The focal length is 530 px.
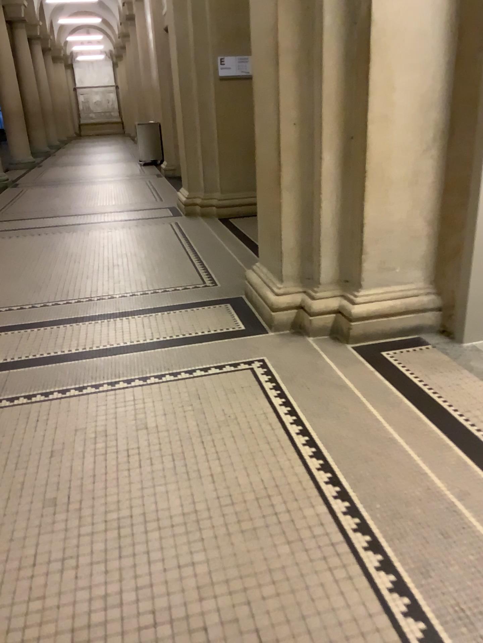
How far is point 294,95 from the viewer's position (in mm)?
2824

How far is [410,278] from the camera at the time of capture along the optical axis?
3.03 metres

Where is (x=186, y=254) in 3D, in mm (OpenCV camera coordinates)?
(-497, -558, 4867)

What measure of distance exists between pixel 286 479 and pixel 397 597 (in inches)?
22.9

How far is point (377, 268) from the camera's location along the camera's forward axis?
297cm

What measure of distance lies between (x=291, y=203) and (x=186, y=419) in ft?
4.56

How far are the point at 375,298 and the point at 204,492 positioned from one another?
1.56 metres

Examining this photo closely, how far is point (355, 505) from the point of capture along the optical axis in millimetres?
1798

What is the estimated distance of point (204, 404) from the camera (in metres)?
2.48

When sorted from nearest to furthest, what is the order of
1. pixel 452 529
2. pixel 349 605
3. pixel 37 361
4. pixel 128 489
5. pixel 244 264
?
pixel 349 605
pixel 452 529
pixel 128 489
pixel 37 361
pixel 244 264

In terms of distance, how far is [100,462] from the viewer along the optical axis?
2.10m

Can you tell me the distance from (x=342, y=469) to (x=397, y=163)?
1641 mm

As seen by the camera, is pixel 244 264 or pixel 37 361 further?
pixel 244 264

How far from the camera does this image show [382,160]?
2.74 meters

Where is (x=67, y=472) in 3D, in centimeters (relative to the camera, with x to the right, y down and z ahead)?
(-67, 61, 206)

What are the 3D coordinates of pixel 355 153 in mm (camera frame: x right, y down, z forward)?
(595, -841, 2766)

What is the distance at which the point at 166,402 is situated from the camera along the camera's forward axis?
8.28ft

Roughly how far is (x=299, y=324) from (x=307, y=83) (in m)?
1.33

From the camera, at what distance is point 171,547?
168 centimetres

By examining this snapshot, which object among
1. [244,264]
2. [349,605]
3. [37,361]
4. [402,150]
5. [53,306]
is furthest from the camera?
[244,264]

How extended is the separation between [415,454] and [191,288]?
238 cm

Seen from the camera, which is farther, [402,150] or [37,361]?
[37,361]

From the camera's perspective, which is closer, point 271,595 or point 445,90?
point 271,595
